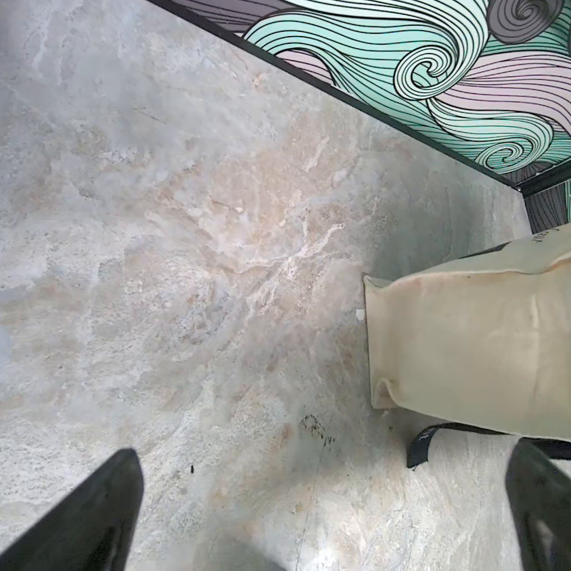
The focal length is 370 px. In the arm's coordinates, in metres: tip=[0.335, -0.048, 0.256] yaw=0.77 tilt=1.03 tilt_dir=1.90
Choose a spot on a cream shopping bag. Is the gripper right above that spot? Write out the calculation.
Cream shopping bag: pixel (487, 358)
Spot straight below the gripper: (136, 436)
Gap right in the picture ≈ 0.252 m
Gap up in the picture ≈ 0.057 m
Picture right, in the arm's axes = (cos(yaw), sin(yaw)) = (cos(0.77), sin(0.77)) = (0.718, 0.696)
Picture up, in the arm's axes = (-sin(yaw), cos(yaw)) = (-0.696, 0.718)
Move = gap right · picture right + gap up · picture up = 0.252 · (0.718, 0.696) + 0.057 · (-0.696, 0.718) = (0.141, 0.216) m
Target = tip + move = (0.335, -0.048) + (0.141, 0.216) = (0.476, 0.168) m
Length of the move = √(0.141² + 0.216²) = 0.258 m
Lined up (within 0.02 m)? 0.258 ≥ 0.02, so no
